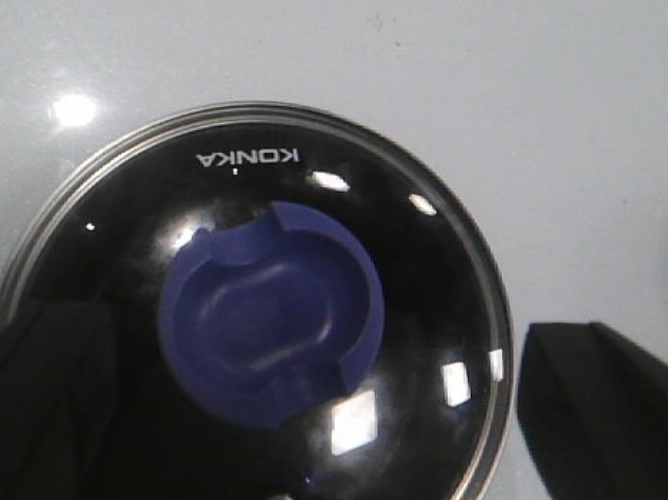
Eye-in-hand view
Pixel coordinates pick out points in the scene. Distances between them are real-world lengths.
The distance separating the spot at <447, 3> and the spot at <216, 52> is roughly 13.4 centimeters.
Relative to the camera, the spot at <341, 382> sits at a depth of 19.2 centimeters.
Looking through the camera, the spot at <216, 52> is about 36.1 centimeters away.
The distance separating the spot at <592, 472> and the spot at <341, 382> is roughly 11.0 centimeters.
The estimated depth of the spot at <595, 50> from the camera is 39.6 centimeters.
In the comparison between the spot at <622, 26> and the spot at <592, 472>, the closer to the camera is the spot at <592, 472>.
